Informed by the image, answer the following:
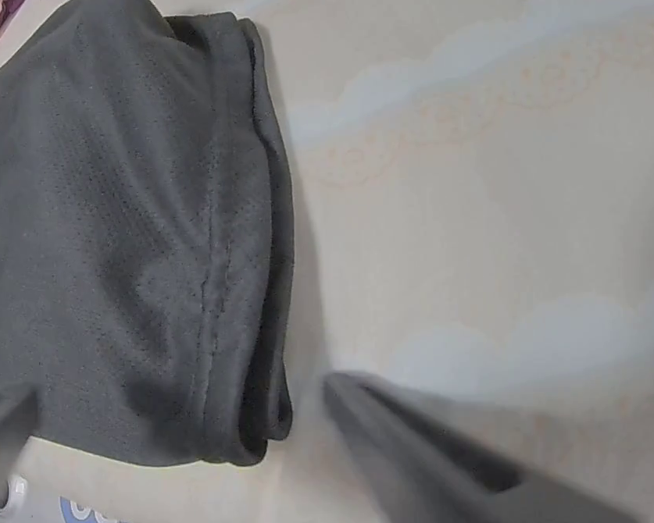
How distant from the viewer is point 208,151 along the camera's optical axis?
109 millimetres

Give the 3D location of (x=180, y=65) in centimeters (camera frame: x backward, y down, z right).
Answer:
(-11.4, -6.3, -4.4)

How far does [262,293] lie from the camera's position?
10.0 cm

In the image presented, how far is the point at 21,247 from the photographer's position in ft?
0.432

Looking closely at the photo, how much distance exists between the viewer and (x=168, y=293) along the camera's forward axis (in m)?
0.106

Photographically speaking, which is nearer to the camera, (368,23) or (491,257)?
(491,257)

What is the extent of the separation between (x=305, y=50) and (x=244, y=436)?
12.2 centimetres

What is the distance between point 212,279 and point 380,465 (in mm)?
57

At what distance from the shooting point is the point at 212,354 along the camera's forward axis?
0.097m

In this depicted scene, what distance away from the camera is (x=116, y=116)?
0.108 meters

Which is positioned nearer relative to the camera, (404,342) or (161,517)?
(404,342)

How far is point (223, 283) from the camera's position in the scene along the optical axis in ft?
0.329

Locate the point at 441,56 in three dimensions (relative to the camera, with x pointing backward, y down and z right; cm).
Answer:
(-11.3, -5.7, 3.7)

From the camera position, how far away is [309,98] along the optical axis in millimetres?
126

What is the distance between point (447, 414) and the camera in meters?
0.093

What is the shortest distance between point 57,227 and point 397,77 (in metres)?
0.115

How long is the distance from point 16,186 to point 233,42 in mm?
111

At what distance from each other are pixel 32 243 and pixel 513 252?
0.154 m

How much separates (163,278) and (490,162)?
0.090 meters

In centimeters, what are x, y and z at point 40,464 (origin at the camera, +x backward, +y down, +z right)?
(-13.8, 9.4, -11.2)

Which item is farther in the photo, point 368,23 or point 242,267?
point 368,23
